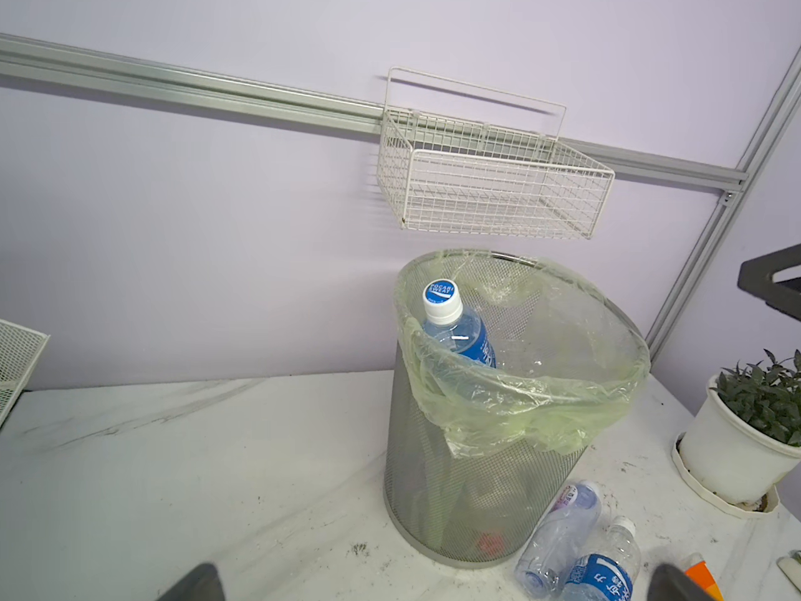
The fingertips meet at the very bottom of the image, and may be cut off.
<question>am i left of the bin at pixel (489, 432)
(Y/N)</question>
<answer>Y</answer>
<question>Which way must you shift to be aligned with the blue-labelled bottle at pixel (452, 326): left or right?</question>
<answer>right</answer>
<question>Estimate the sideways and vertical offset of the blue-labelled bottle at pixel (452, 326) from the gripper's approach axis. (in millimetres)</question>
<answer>right: 15 millimetres, then down: 55 millimetres</answer>
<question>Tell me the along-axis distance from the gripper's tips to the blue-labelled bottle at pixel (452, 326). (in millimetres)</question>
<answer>263 millimetres</answer>
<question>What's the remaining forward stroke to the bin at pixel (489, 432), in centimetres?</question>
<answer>21.5 centimetres</answer>
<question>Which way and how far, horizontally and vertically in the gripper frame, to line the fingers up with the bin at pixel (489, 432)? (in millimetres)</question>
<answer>right: 45 millimetres, then down: 122 millimetres</answer>
